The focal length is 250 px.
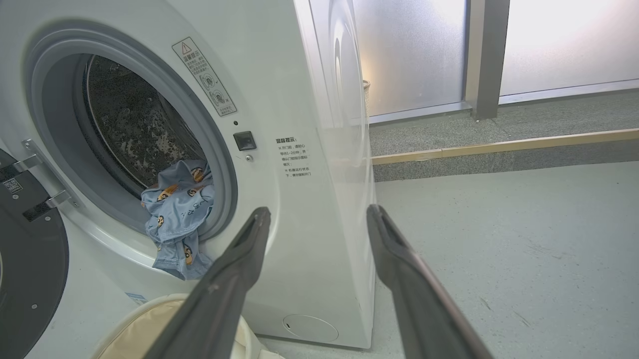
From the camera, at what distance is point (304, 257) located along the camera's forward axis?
362 millimetres

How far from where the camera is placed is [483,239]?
2.244 feet

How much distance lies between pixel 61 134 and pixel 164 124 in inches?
6.51

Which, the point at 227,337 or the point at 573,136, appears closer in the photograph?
the point at 227,337

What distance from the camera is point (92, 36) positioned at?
0.270 meters

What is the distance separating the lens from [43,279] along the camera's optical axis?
16.27 inches

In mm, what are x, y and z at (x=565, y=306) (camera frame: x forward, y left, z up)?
(488, -527, -272)

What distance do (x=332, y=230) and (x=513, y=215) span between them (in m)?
0.713

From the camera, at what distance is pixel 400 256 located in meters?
0.078

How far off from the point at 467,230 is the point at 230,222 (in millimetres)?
684

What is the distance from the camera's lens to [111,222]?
1.540ft

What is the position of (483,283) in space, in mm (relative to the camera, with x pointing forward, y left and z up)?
(576, -400, -253)

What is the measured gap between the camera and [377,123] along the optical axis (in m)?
1.200

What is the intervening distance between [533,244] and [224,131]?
80.0 centimetres

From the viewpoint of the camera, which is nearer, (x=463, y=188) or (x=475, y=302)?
(x=475, y=302)

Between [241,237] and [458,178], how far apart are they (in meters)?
1.034

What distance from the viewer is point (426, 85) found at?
1.147 metres

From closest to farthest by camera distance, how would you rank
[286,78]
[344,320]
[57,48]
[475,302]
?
[286,78] < [57,48] < [344,320] < [475,302]

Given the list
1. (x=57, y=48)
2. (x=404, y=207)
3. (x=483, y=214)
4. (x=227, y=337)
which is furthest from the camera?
(x=404, y=207)

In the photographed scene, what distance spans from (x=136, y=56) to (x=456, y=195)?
3.085 feet

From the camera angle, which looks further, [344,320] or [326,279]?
[344,320]

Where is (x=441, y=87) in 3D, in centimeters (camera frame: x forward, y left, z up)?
(113.9, -58.1, 42.8)

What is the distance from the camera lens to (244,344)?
372mm
